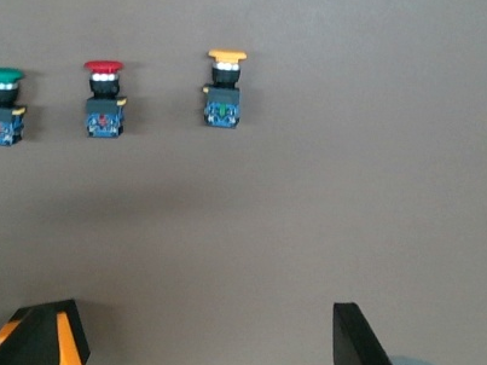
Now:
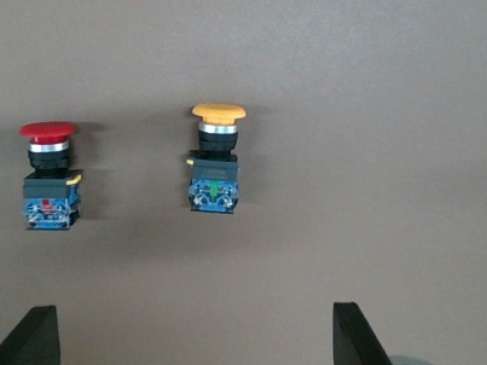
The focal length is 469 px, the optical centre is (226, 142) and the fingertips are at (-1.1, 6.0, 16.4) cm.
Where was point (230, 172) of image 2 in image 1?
[234, 98]
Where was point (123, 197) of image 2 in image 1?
[156, 116]
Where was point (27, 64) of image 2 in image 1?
[88, 17]
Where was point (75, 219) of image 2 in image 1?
[121, 131]
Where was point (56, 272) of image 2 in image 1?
[105, 171]
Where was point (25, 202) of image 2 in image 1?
[87, 116]
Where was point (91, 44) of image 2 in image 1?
[135, 3]
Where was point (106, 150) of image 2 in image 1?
[145, 82]
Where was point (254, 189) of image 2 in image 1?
[252, 113]
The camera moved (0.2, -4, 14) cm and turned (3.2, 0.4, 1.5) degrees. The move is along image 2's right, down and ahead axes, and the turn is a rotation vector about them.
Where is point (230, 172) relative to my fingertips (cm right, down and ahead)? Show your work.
Same point in image 1: (234, 98)
Lens distortion: small
Corrected for the turn = (234, 98) rotated by (-3.2, -0.4, -1.5) degrees = (230, 124)
Disparity in y = 124 - 172 = -48 px
Pixels from centre = 124 - 142 = -18 px
Depth = (focal length * move down - pixels from centre * move ahead) / disparity = (469 * (-4) - (-18) * 14) / (-48) = (-1876 - (-252)) / (-48) = -1624 / (-48) = 33.8 cm
Right of the camera = (x - centre x) * depth / focal length = (230 - 226) * 33.8 / 469 = 0.3 cm
Down from the camera = (y - centre y) * depth / focal length = (172 - 142) * 33.8 / 469 = 2.2 cm
From the fingertips = (right, down, depth) - fingertips = (0.3, 2.2, 33.8) - (-1.1, 6.0, 16.4) = (1.4, -3.8, 17.4) cm
Would the fingertips close on that exact spot? no
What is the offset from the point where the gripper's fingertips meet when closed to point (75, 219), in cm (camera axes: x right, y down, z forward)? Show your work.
Same point in image 1: (121, 131)
Lens distortion: small
Corrected for the turn = (121, 131) rotated by (-3.2, -0.4, -1.5) degrees = (118, 160)
Disparity in y = 160 - 219 = -59 px
Pixels from centre = 160 - 142 = 18 px
Depth = (focal length * move down - pixels from centre * move ahead) / disparity = (469 * (-4) - 18 * 14) / (-59) = (-1876 - 252) / (-59) = -2128 / (-59) = 36.1 cm
Right of the camera = (x - centre x) * depth / focal length = (75 - 226) * 36.1 / 469 = -11.6 cm
Down from the camera = (y - centre y) * depth / focal length = (219 - 142) * 36.1 / 469 = 5.9 cm
From the fingertips = (right, down, depth) - fingertips = (-11.6, 5.9, 36.1) - (-1.1, 6.0, 16.4) = (-10.5, -0.1, 19.7) cm
Would the fingertips close on that exact spot? no
